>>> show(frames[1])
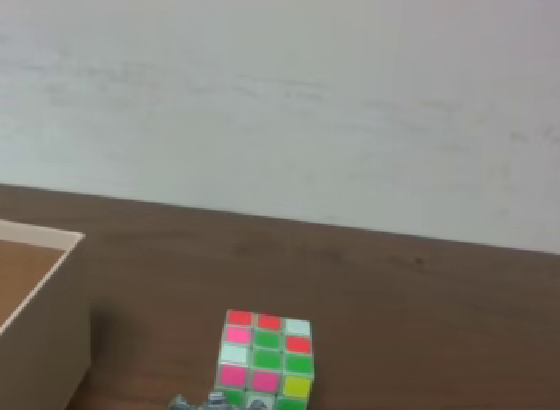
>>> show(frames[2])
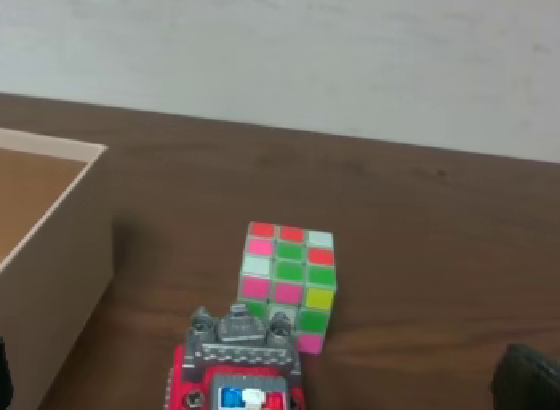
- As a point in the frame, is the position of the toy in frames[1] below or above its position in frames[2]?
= below
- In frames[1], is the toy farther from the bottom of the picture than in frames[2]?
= no
